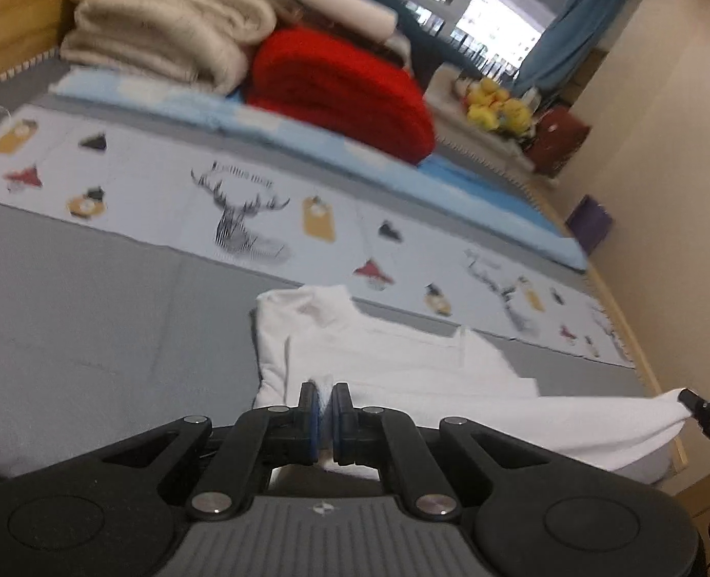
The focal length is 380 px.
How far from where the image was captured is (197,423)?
3.45 inches

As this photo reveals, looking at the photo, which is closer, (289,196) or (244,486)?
(244,486)

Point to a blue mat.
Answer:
[490,198]

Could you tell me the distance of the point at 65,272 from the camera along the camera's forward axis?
0.37 m

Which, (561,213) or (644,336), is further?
(561,213)

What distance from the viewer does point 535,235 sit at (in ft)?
4.00

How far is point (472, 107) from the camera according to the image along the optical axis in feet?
5.11

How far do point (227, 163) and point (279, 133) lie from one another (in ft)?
0.68

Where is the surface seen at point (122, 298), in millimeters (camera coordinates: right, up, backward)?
(-272, -10, -391)

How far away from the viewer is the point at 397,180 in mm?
974

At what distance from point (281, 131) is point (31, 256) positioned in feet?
2.12

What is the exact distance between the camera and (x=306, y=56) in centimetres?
82.4

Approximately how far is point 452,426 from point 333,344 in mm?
411

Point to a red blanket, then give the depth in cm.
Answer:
(341, 90), 91.1 cm

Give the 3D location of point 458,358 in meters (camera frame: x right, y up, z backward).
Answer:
(0.172, -0.114, -0.608)

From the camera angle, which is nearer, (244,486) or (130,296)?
(244,486)

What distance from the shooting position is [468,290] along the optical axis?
792 millimetres

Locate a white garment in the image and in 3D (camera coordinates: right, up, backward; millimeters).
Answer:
(403,362), at (69, -104, -534)

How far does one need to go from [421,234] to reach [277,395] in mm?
569

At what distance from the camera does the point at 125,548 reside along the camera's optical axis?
0.04 metres
